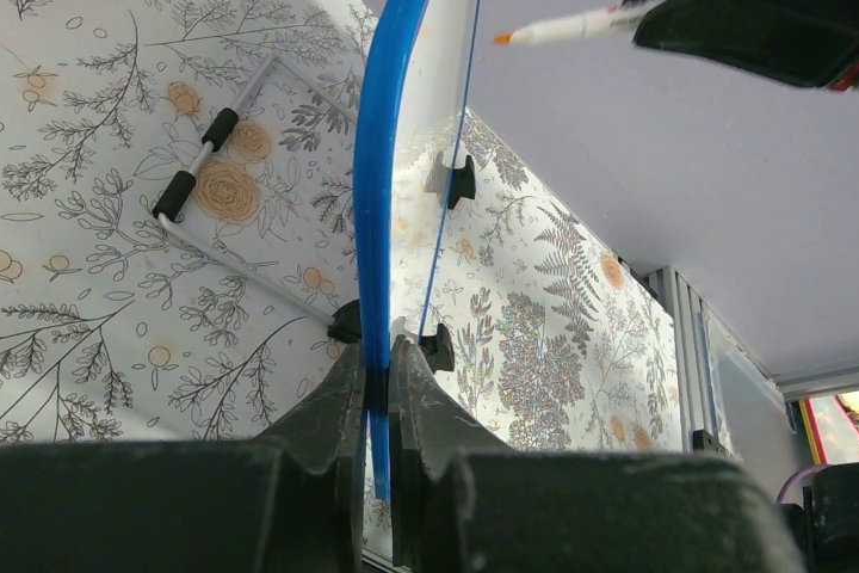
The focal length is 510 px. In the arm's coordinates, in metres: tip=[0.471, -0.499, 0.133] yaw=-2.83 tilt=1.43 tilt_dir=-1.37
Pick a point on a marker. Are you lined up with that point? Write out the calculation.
Marker: at (545, 32)
Spot straight below the gripper: (232, 435)
Offset right in the image ~ 0.042 m
Offset up in the image ~ 0.134 m
Image right, in the arm's axes = (cos(yaw), sin(yaw)) = (cos(-2.83), sin(-2.83)) = (-0.952, -0.307)
Image up, in the arm's axes = (-sin(yaw), cos(yaw)) = (0.307, -0.952)
Move = offset right * image right + offset up * image up = 0.042 * (-0.952, -0.307) + 0.134 * (0.307, -0.952) = (0.001, -0.140) m
Target = tip + move = (0.471, -0.499) + (0.001, -0.140) = (0.472, -0.639) m
Length of the move = sqrt(0.001**2 + (-0.140)**2) = 0.140 m
Lined up (within 0.02 m)? 0.140 >= 0.02, so no
